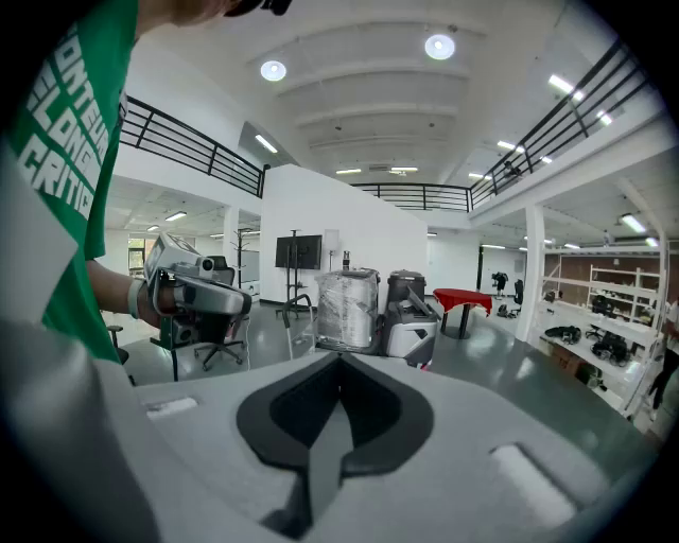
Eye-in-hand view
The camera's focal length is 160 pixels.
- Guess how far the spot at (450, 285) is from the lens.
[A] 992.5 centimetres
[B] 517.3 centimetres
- B
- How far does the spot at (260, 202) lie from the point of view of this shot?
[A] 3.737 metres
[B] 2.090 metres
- A
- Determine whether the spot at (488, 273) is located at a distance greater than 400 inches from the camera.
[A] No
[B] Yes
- A
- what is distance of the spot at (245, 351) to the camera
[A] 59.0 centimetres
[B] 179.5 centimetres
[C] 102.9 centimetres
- B
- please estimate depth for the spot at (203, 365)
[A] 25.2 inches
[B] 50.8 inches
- B
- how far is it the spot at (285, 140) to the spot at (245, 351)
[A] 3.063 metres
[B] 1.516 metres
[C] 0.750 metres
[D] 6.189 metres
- D
